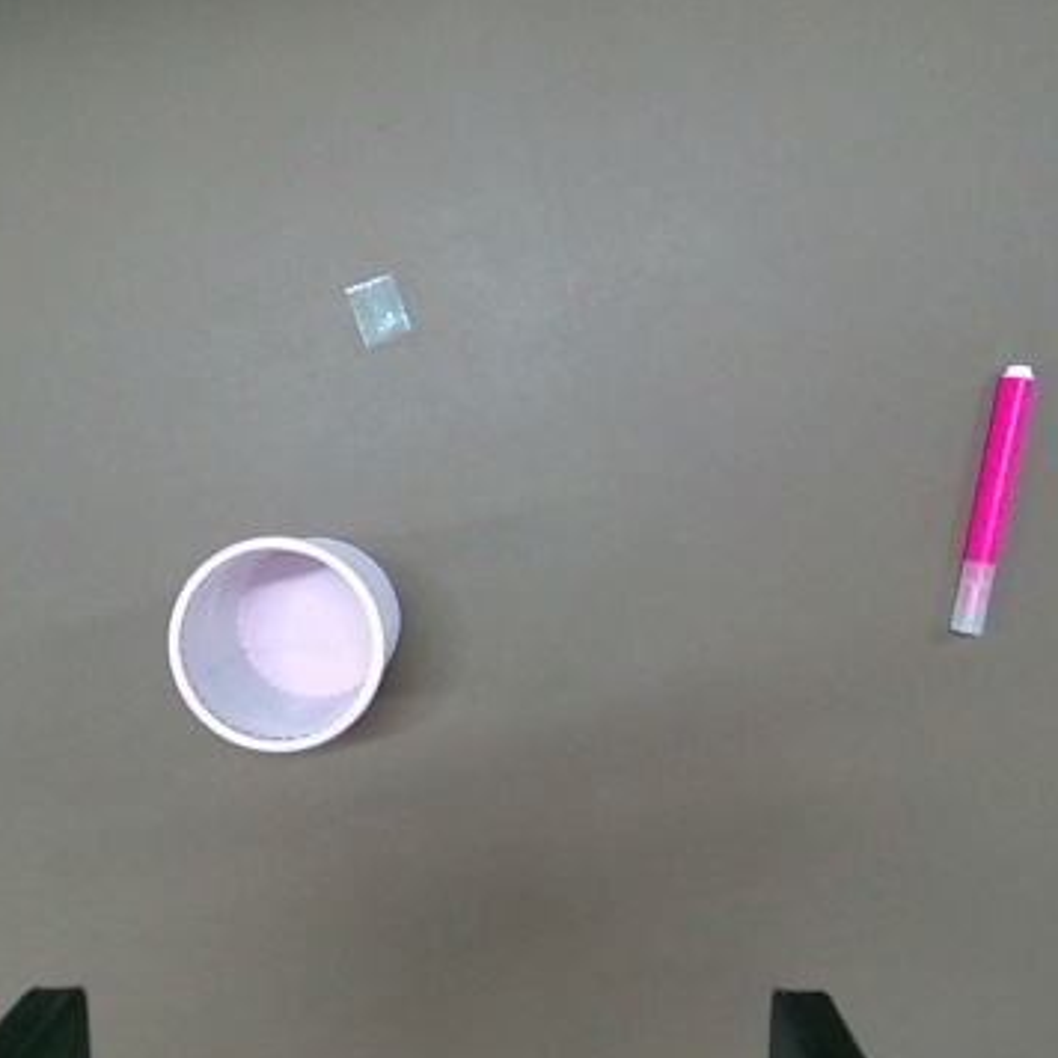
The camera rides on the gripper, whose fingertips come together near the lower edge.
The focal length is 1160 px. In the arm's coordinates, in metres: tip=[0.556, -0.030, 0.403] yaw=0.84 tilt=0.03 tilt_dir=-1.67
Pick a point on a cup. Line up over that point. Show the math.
Cup: pixel (280, 640)
Spot straight below the gripper: (503, 621)
Gap right in the picture ≈ -0.107 m
Gap up in the picture ≈ -0.006 m
Picture right, in the arm's axes = (cos(yaw), sin(yaw)) = (cos(0.84), sin(0.84)) = (0.667, 0.745)
Picture up, in the arm's axes = (-sin(yaw), cos(yaw)) = (-0.745, 0.667)
Move = gap right × picture right + gap up × picture up = -0.107 × (0.667, 0.745) + (-0.006) × (-0.745, 0.667) = (-0.067, -0.084) m
Target = tip + move = (0.556, -0.030) + (-0.067, -0.084) = (0.489, -0.114) m
Distance to move = √((-0.067)² + (-0.084)²) = 0.107 m
Lined up already (within 0.02 m)? 0.107 ≥ 0.02, so no
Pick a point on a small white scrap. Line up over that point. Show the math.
Small white scrap: pixel (381, 313)
Spot straight below the gripper: (503, 621)
Gap right in the picture ≈ -0.054 m
Gap up in the picture ≈ 0.150 m
Picture right, in the arm's axes = (cos(yaw), sin(yaw)) = (cos(0.84), sin(0.84)) = (0.667, 0.745)
Picture up, in the arm's axes = (-sin(yaw), cos(yaw)) = (-0.745, 0.667)
Move = gap right × picture right + gap up × picture up = -0.054 × (0.667, 0.745) + 0.150 × (-0.745, 0.667) = (-0.148, 0.060) m
Target = tip + move = (0.556, -0.030) + (-0.148, 0.060) = (0.408, 0.030) m
Distance to move = √((-0.148)² + 0.060²) = 0.160 m
Lined up already (within 0.02 m)? 0.160 ≥ 0.02, so no
